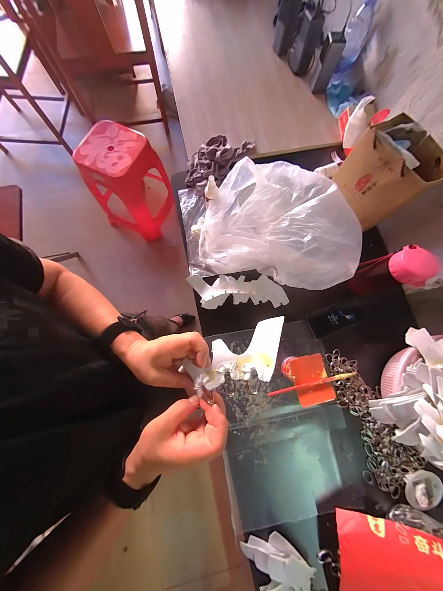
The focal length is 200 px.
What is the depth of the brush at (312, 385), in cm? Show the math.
Opposite edges: (267, 394), (357, 373)
Actual span across the view ≈ 20.6 cm
Span in the image = sqrt((357 - 267)^2 + (394 - 373)^2) = 92 px
Distance = focal length * actual span / span in the image = 200 * 20.6 / 92 = 44.8 cm
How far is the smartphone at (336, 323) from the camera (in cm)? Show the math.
Opposite edges: (309, 329), (360, 307)
Actual span across the view ≈ 15.1 cm
Span in the image = sqrt((360 - 309)^2 + (329 - 307)^2) = 56 px
Distance = focal length * actual span / span in the image = 200 * 15.1 / 56 = 53.9 cm
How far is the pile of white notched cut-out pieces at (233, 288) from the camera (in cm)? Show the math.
Opposite edges: (196, 292), (285, 292)
Actual span across the view ≈ 24.8 cm
Span in the image = 285 - 196 = 89 px
Distance = focal length * actual span / span in the image = 200 * 24.8 / 89 = 55.7 cm
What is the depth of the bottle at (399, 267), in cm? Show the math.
Opposite edges: (348, 282), (439, 268)
Actual span across the view ≈ 22.1 cm
Span in the image = sqrt((439 - 348)^2 + (282 - 268)^2) = 92 px
Distance = focal length * actual span / span in the image = 200 * 22.1 / 92 = 48.0 cm
